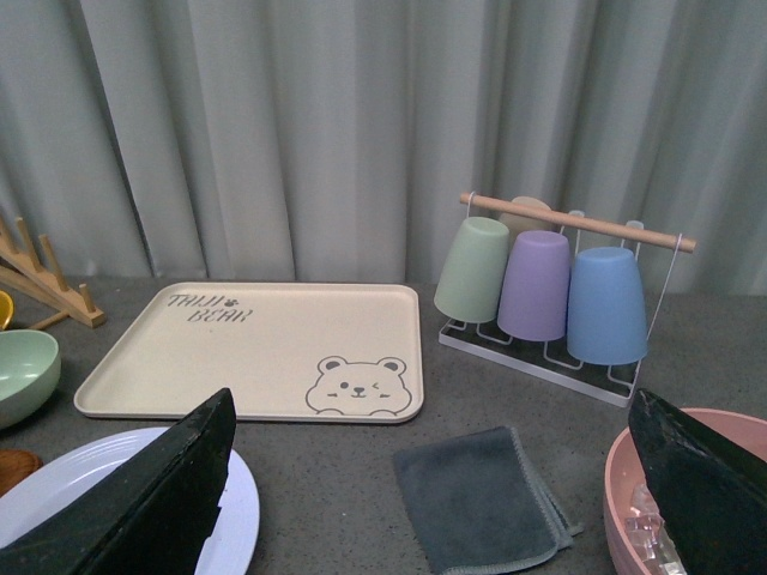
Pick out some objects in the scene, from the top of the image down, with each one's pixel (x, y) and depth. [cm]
- wooden dish rack: [28, 274], 67.6 cm
- green cup: [470, 283], 53.7 cm
- purple cup: [532, 306], 50.6 cm
- blue cup: [607, 318], 46.6 cm
- beige bear tray: [309, 352], 59.6 cm
- green bowl: [30, 361], 54.6 cm
- cup drying rack: [551, 362], 55.9 cm
- dark gray cloth: [476, 504], 40.0 cm
- white plate: [229, 550], 34.8 cm

